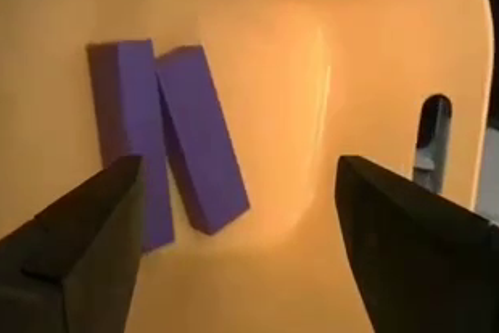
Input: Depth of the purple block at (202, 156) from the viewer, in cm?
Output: around 20.1 centimeters
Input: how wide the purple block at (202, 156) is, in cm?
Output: around 2.5 centimeters
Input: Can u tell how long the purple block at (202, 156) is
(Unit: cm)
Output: around 7.1 centimeters
